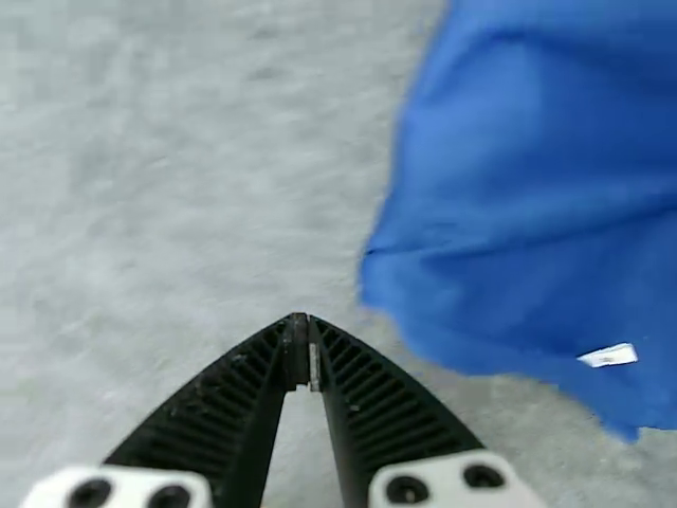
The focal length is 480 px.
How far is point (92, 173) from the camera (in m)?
0.193
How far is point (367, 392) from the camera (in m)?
0.098
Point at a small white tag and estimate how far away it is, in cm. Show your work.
Pixel: (606, 358)
Endpoints: (581, 362), (635, 351)
Apparent size = sqrt((635 - 581)**2 + (362 - 351)**2) = 55 px
Physical size ~ 2.4 cm
Distance from the camera = focal length * physical size / apparent size = 480 * 2.4 / 55 = 20.9 cm
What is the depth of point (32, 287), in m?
0.209
